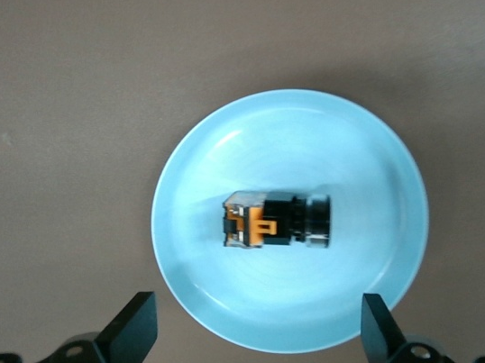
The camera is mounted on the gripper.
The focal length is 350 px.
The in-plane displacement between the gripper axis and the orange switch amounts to 8 mm to the right and 33 mm up.
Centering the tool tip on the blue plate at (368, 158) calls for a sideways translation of 70 mm to the right.
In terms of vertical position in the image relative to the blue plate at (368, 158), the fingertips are further down.
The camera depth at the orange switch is 212 mm.
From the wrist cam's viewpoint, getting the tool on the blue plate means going up.
